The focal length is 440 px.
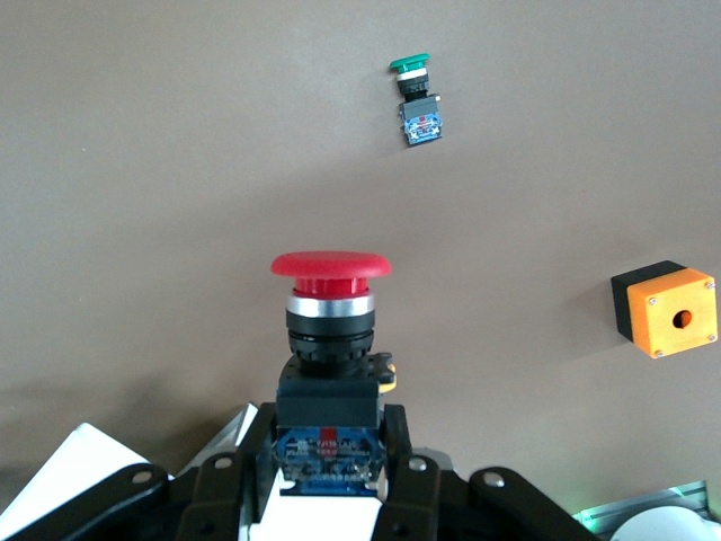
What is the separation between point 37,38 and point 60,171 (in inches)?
4.77

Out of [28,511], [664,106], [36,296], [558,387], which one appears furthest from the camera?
[558,387]

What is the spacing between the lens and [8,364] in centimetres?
50.9

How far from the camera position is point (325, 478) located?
5.64 inches

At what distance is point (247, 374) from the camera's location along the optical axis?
1.728ft

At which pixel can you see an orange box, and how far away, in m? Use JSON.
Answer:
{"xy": [666, 317], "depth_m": 0.458}

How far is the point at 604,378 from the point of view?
0.552 m

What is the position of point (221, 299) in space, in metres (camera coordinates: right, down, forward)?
(-0.161, 0.031, 0.494)

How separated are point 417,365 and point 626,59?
39.6cm

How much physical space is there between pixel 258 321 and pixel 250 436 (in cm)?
38.2

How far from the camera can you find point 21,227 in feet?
1.505

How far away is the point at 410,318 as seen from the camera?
1.682 ft

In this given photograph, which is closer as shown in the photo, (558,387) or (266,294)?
(266,294)

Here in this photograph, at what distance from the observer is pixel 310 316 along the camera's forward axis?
0.468ft

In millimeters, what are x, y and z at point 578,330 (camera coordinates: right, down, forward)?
(262, 71, 528)

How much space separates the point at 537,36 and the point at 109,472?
566 millimetres

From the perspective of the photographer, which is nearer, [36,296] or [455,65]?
[455,65]

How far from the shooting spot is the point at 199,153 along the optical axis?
0.443m
